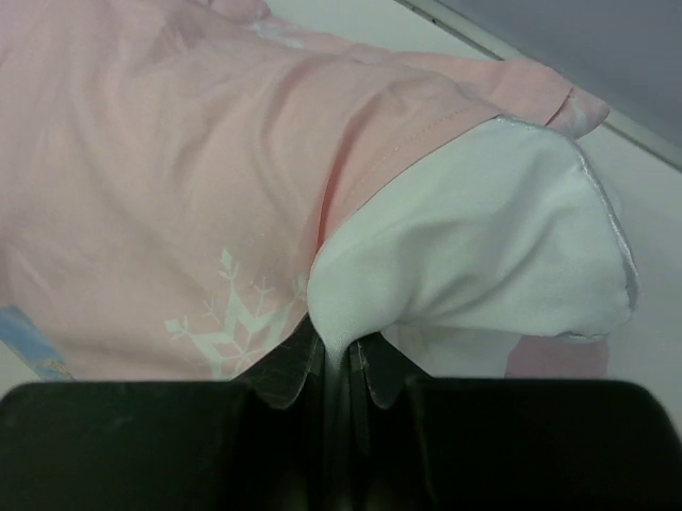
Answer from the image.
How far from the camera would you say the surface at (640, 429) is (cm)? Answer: 3.1
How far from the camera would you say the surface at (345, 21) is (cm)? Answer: 53.2
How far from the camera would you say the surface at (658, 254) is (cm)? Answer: 38.0
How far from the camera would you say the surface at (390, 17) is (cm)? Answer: 51.9
